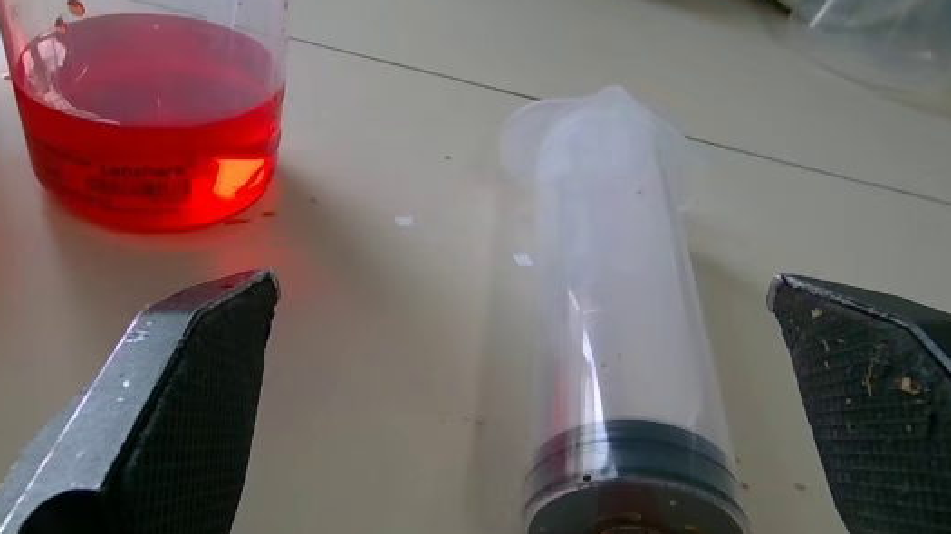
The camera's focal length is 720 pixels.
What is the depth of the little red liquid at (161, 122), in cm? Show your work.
Actual size ≈ 6.0 cm
Edge pixels: (22, 122), (278, 122)
Size in pixels = 278 - 22 = 256 px
Distance = focal length × actual size / size in pixels = 720 × 6.0 / 256 = 16.9 cm
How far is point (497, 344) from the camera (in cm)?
17.3
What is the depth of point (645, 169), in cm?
19.0
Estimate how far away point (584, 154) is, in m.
0.199
